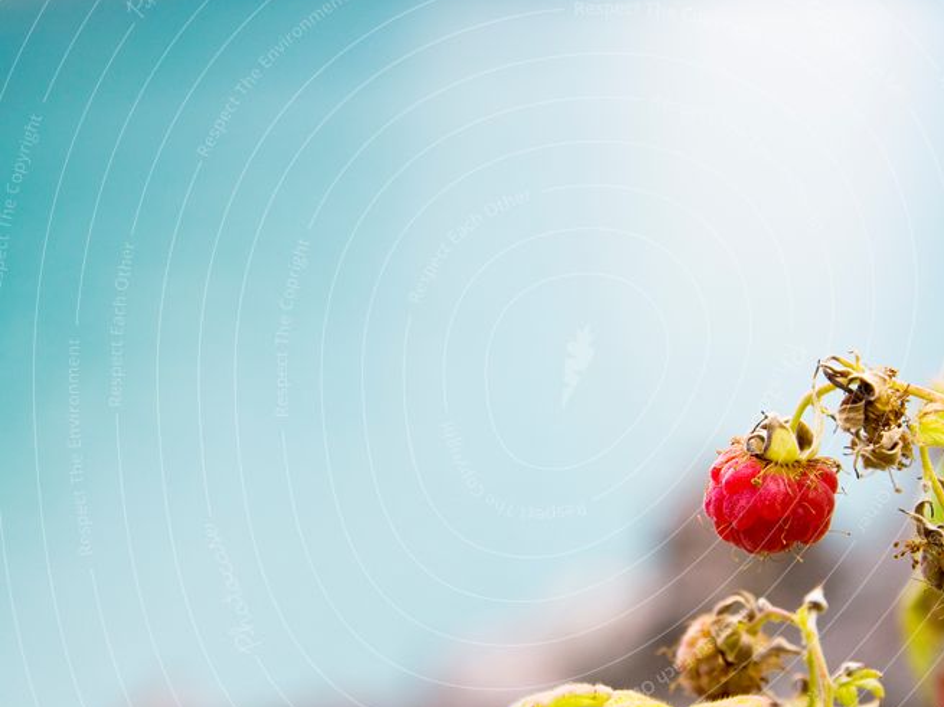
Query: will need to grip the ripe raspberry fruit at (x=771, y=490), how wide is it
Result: 18 millimeters.
